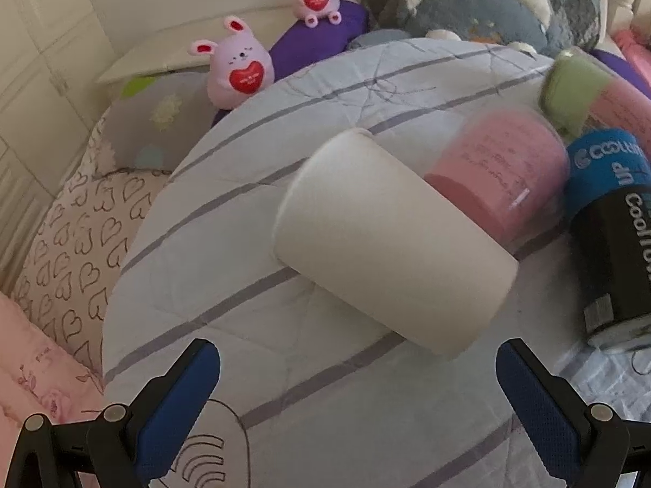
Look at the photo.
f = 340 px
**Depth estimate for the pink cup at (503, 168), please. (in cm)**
Its depth is about 13.7 cm.

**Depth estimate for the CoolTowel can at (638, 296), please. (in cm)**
Looks like 10.1 cm.

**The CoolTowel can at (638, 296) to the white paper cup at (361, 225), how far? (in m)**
It's about 0.121 m.

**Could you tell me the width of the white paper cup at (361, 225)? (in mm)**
Somewhere near 57 mm.

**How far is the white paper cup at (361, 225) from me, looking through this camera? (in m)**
Estimated at 0.118 m.

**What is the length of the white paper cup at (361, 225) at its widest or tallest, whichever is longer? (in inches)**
3.4 in.

